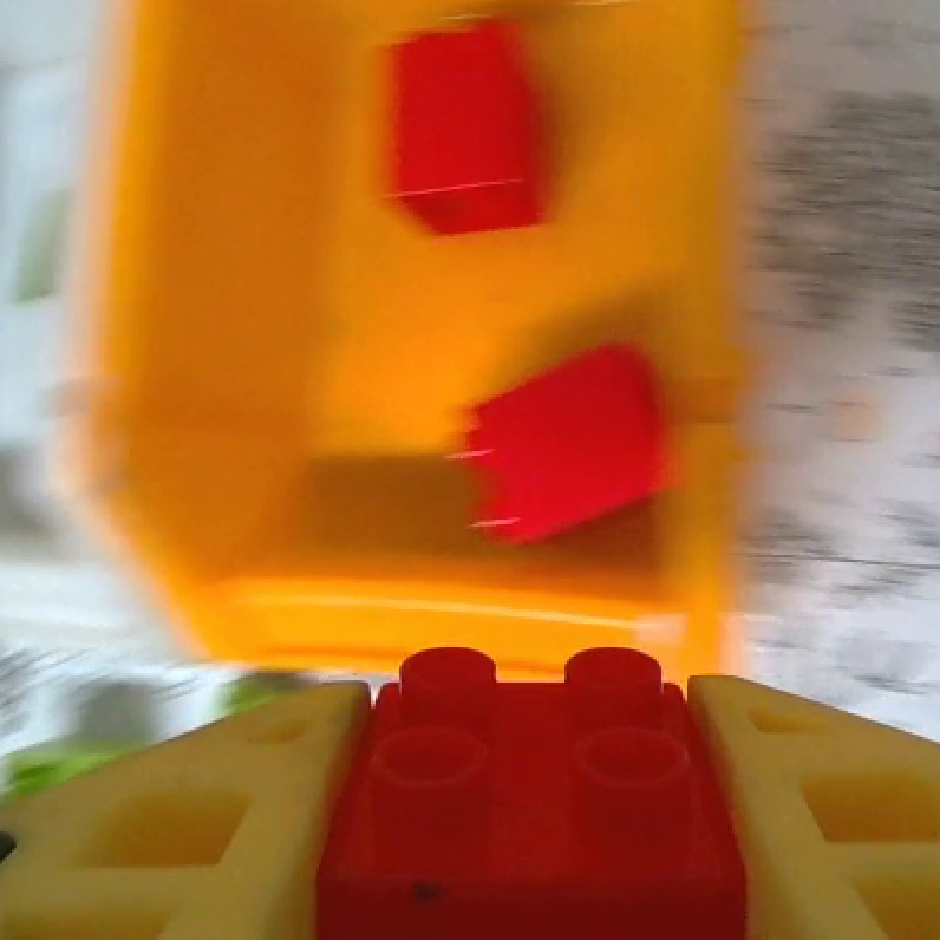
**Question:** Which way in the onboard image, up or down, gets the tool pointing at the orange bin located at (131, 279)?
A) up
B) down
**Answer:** A

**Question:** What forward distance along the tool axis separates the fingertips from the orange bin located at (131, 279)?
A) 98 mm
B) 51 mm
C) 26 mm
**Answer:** A

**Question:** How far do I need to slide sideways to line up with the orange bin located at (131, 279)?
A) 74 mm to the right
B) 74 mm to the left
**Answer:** B

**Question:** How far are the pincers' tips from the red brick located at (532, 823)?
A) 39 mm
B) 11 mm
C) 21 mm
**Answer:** C

